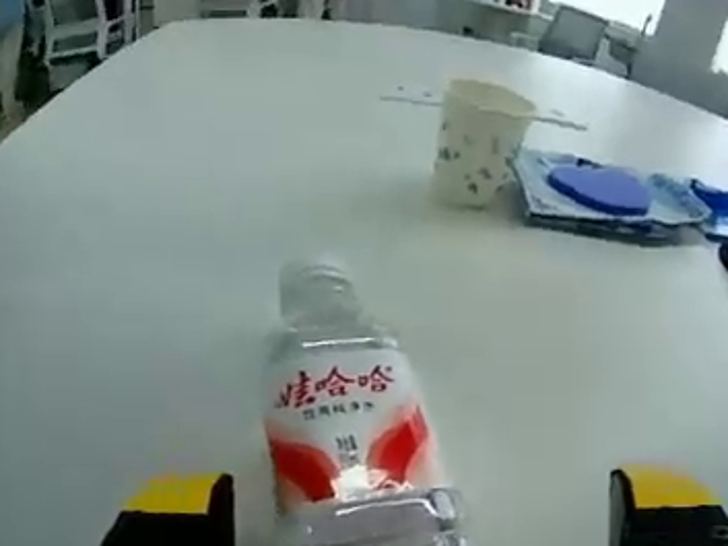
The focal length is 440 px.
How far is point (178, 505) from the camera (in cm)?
8.0
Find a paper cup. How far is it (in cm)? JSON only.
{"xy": [483, 116], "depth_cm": 26.4}
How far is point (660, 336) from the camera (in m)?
0.250
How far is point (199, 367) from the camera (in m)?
0.174
